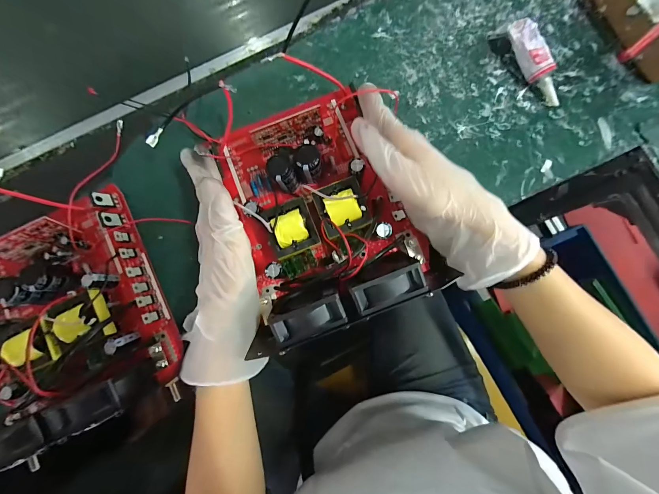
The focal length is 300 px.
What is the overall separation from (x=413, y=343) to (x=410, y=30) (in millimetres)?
405

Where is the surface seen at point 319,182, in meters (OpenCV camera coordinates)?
(-0.010, -0.065, 0.299)

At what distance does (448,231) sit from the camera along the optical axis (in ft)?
0.741

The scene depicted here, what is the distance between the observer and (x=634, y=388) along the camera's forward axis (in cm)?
22.4

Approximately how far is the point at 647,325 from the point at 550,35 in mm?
765

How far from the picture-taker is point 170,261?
0.313m

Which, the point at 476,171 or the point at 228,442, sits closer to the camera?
the point at 228,442

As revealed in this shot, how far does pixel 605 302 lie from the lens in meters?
0.729

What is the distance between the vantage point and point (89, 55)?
54.0 cm

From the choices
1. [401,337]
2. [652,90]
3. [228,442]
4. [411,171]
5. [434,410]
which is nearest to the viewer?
[411,171]

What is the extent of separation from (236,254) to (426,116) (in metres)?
0.233

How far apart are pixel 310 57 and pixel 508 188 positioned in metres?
0.245

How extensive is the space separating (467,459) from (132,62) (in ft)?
2.739

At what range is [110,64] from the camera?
0.571m

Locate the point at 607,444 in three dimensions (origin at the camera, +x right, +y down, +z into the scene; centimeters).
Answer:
(18.5, 13.2, 19.7)

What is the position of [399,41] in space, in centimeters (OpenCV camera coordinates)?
(7.3, -21.6, 31.1)

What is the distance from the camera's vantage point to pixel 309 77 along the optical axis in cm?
31.2

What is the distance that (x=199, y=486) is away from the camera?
24.9 cm

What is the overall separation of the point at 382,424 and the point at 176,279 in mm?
288

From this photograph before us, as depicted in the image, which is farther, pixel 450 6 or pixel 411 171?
pixel 450 6

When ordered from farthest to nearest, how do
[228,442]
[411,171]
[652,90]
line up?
[652,90]
[228,442]
[411,171]

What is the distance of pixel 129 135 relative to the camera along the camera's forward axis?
0.317 m

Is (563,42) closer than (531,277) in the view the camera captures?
No
